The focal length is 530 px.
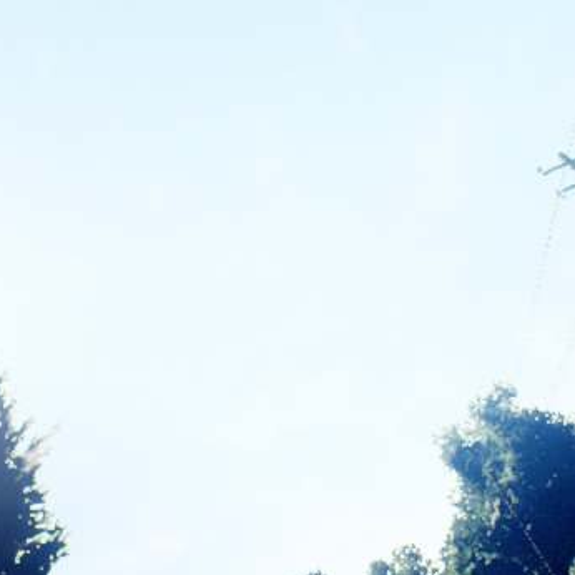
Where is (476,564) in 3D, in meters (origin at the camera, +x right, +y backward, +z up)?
(19.75, -57.37, -28.16)

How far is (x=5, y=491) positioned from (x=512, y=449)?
54.1 metres

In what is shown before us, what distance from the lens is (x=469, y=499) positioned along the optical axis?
2431 inches

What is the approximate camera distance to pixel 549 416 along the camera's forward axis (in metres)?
58.9

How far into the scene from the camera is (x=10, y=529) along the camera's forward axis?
9.77 metres

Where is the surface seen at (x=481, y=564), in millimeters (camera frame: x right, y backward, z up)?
(20308, -57478, -28223)

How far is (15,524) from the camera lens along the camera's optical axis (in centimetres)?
973

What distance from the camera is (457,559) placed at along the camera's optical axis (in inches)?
2337

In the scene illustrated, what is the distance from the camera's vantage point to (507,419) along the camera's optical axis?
56.5m

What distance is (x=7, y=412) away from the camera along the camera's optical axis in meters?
11.3

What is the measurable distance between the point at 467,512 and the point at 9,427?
6072 cm

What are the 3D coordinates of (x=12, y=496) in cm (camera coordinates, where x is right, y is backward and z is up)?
(-466, -970, -347)

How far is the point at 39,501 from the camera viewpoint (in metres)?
10.0

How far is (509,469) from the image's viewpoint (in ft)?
172
